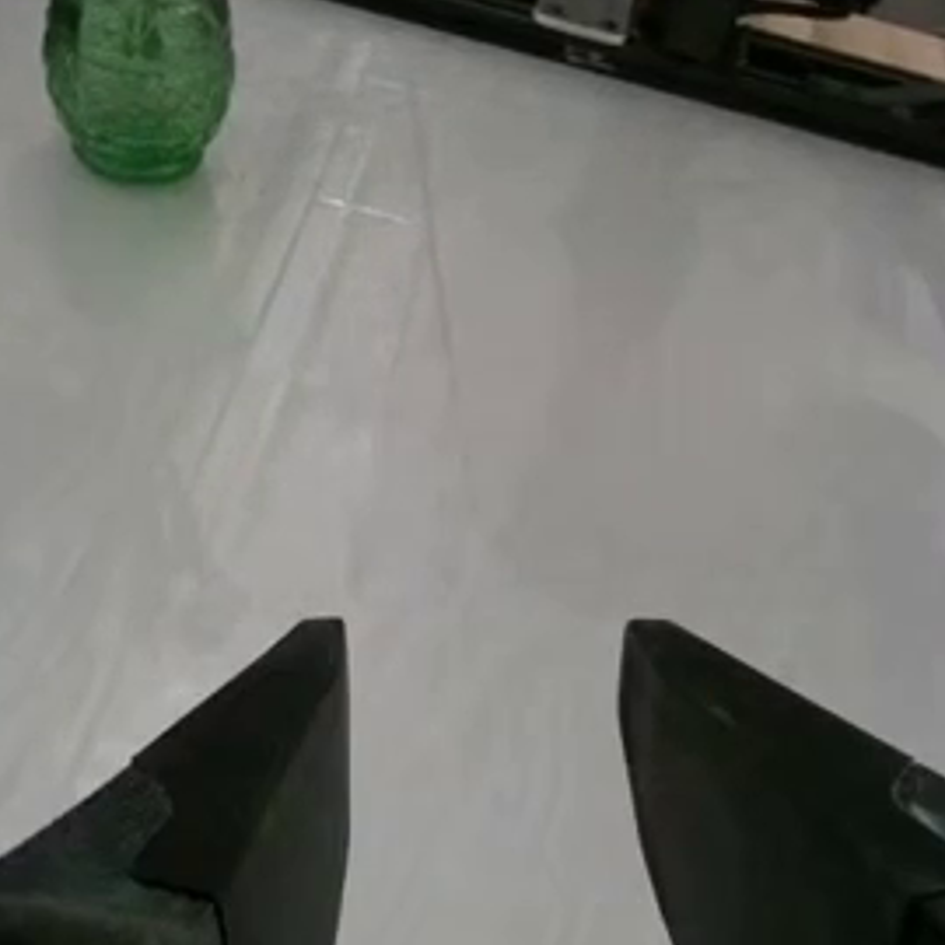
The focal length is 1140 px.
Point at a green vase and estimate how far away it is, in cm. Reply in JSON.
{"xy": [141, 12], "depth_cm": 41.6}
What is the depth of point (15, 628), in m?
0.315
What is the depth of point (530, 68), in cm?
59.6
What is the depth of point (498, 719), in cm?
32.3
